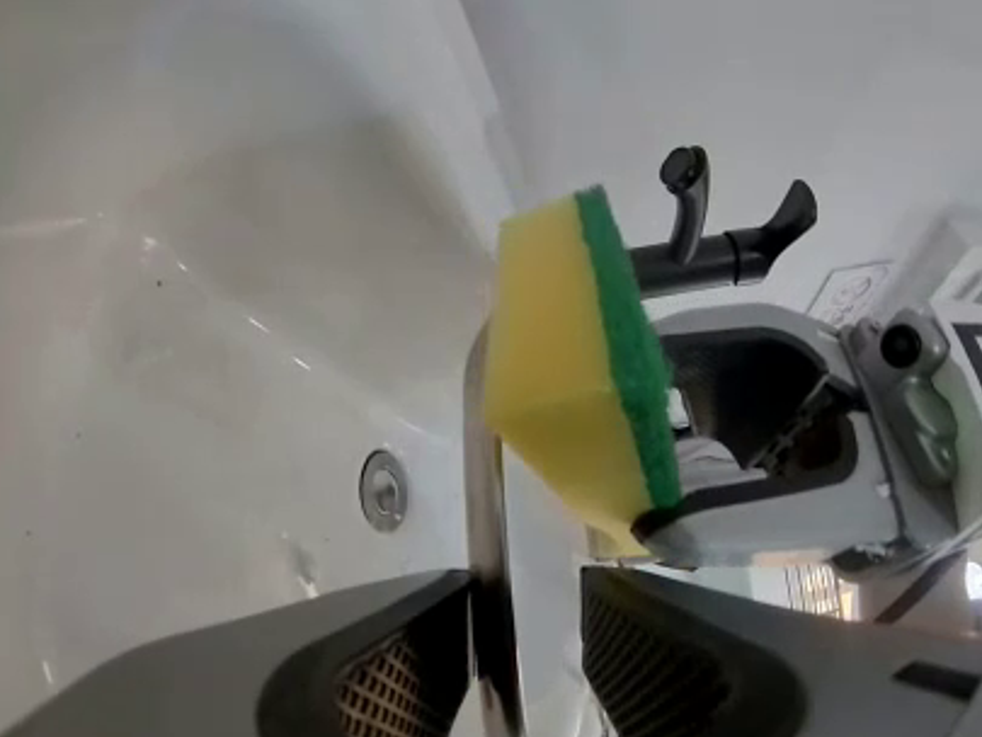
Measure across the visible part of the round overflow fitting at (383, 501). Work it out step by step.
Physical span ≈ 4.9 cm
Edges: (383, 449), (383, 532)
Apparent span = 532 − 449 = 83 px
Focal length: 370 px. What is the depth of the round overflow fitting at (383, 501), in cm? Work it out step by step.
Depth = focal length × physical span ÷ apparent span = 370 × 4.9 ÷ 83 = 21.8 cm
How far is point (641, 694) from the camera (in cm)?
6.7
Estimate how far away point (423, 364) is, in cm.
21.6
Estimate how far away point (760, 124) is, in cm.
23.8
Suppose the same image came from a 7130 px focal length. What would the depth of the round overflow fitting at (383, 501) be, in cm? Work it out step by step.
Depth = focal length × physical span ÷ apparent span = 7130 × 4.9 ÷ 83 = 420.9 cm
